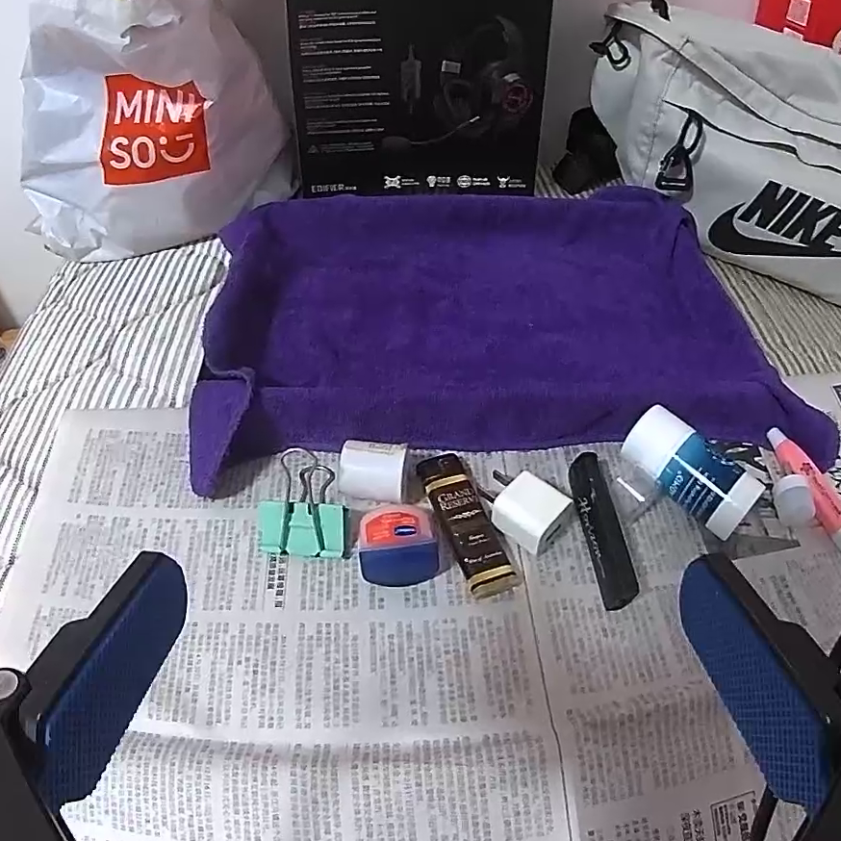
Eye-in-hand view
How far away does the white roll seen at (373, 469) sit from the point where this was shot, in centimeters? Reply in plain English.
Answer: The depth of the white roll seen at (373, 469) is 28.0 cm.
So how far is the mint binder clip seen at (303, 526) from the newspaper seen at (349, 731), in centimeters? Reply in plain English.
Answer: A string stretched from the mint binder clip seen at (303, 526) to the newspaper seen at (349, 731) would measure 10.0 cm.
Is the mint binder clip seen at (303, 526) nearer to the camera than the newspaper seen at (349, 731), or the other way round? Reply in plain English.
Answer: Looking at the newspaper seen at (349, 731) and the mint binder clip seen at (303, 526), the camera sits closer to the newspaper.
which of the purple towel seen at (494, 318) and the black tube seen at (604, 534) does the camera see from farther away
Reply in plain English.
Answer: Of the purple towel seen at (494, 318) and the black tube seen at (604, 534), the camera is farther from the purple towel.
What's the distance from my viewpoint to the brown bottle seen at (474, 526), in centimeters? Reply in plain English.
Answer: From where the picture was taken, the brown bottle seen at (474, 526) is about 27.6 cm away.
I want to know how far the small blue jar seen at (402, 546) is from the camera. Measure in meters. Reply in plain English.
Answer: Seen from the camera, the small blue jar seen at (402, 546) lies at a depth of 0.257 m.
